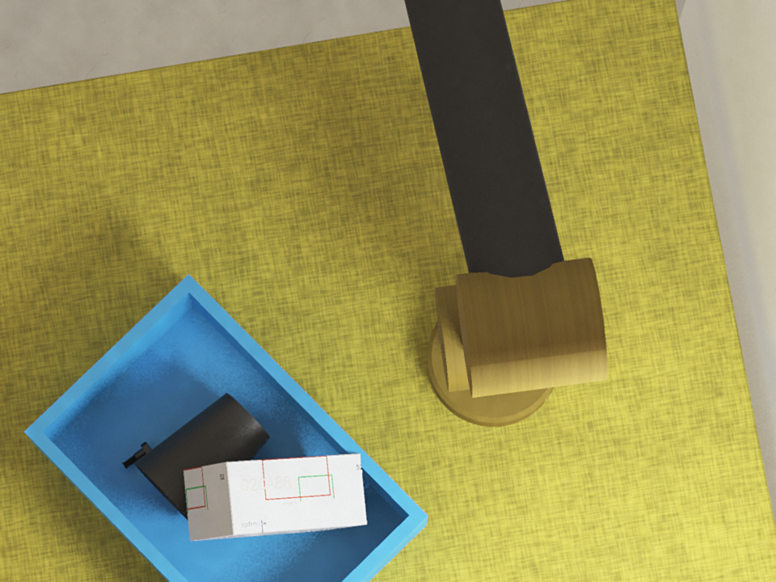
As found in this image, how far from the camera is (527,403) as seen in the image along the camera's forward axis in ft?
9.895

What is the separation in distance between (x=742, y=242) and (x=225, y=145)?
48.3 centimetres

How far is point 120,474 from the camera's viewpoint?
3036mm

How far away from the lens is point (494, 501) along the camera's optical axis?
303.6 cm

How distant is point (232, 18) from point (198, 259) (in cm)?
83.7

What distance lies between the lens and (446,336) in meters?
2.852

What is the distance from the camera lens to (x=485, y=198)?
2459 millimetres

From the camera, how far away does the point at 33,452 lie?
304.3 centimetres

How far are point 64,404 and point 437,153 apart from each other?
1.363ft

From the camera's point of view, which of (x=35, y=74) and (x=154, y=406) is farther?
(x=35, y=74)

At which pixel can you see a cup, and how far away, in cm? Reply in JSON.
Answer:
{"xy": [202, 447], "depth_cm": 296.7}

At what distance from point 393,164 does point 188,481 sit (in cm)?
36.1

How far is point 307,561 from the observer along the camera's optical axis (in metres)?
3.023

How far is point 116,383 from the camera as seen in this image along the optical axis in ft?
10.010

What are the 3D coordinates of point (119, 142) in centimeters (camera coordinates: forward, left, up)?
(309.3, 24.5, 13.5)

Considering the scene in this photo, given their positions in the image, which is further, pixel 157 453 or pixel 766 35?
pixel 157 453

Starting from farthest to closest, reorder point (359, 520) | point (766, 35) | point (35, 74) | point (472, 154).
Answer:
1. point (35, 74)
2. point (359, 520)
3. point (766, 35)
4. point (472, 154)

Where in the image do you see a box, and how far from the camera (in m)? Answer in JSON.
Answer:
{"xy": [274, 496], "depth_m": 2.913}

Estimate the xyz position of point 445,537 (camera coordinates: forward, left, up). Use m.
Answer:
(3.030, -0.052, -0.220)
